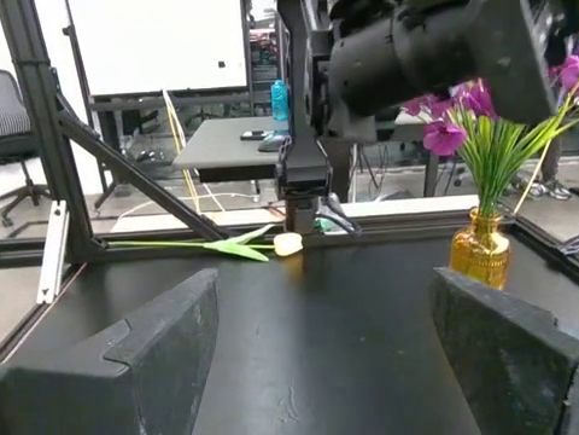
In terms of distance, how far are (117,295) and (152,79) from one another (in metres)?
2.900

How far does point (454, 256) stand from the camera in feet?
1.487

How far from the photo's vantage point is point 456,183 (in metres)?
3.392

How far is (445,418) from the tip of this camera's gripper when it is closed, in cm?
31.0

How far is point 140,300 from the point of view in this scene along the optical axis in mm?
536

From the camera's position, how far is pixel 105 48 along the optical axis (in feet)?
9.697

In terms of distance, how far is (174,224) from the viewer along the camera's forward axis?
756 millimetres

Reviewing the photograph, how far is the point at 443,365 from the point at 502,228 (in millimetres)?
377

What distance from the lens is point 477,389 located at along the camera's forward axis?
8.4cm

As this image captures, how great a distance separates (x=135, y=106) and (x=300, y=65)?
2967 mm

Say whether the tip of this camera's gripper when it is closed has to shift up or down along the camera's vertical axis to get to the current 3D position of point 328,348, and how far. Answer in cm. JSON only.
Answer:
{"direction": "down", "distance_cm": 12.6}

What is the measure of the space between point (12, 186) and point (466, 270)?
3.603m

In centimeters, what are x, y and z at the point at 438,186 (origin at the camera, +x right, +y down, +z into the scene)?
(126.9, -26.1, 332.7)

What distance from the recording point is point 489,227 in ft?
1.397

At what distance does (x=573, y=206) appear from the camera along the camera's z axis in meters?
2.943

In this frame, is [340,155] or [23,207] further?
[23,207]

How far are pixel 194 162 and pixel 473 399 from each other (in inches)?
37.47

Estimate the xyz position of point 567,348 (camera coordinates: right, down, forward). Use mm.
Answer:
(45, 21, 63)

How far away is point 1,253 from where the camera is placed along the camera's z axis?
2.127 ft

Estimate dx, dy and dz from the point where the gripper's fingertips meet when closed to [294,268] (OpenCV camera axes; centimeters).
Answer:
(-0.4, 5.8, 48.6)

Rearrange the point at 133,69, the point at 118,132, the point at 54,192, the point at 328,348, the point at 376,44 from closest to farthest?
the point at 376,44
the point at 328,348
the point at 54,192
the point at 133,69
the point at 118,132

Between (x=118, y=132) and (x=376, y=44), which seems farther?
(x=118, y=132)

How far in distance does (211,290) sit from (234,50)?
3.228m

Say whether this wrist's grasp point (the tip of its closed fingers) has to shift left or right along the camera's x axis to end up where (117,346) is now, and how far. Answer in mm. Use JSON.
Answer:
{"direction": "left", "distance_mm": 41}

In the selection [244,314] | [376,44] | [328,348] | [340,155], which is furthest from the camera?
[340,155]

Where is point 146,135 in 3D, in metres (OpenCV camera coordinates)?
(-1.288, -0.733, 3.564)

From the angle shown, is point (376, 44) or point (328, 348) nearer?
point (376, 44)
